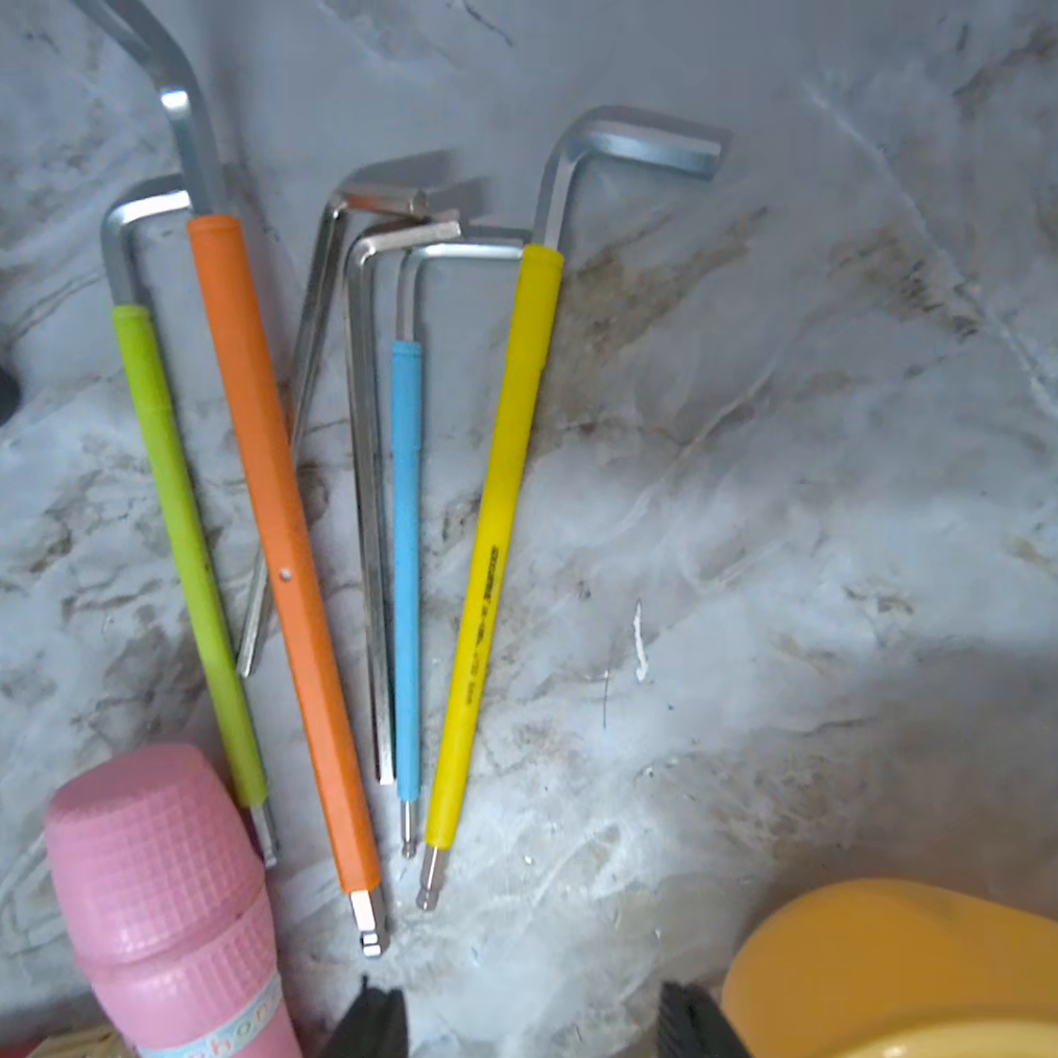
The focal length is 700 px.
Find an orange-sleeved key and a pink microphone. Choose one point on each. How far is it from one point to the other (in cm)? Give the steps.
Orange-sleeved key: at (212, 232), depth ≈ 15.1 cm
Pink microphone: at (157, 871), depth ≈ 16.1 cm
Difference across the image ≈ 13.2 cm
Depth difference = 16.1 − 15.1 = 1.0 cm
Distance = √(difference across the image² + depth difference²) = √(13.2² + 1.0²) = 13.2 cm
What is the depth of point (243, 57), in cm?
15.8
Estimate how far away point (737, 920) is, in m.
0.191
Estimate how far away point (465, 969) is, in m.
0.205
